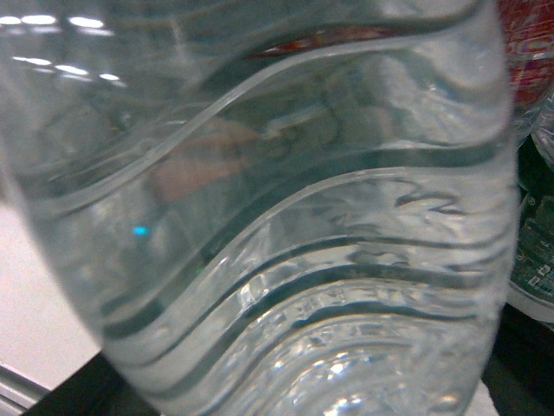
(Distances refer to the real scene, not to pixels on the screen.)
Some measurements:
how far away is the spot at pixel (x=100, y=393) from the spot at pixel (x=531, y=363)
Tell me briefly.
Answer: 8.4 cm or so.
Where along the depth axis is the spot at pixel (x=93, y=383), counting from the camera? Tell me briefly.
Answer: 6.7 cm or so.
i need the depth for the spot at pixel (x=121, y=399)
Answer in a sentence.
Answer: The spot at pixel (x=121, y=399) sits about 6.7 cm away.
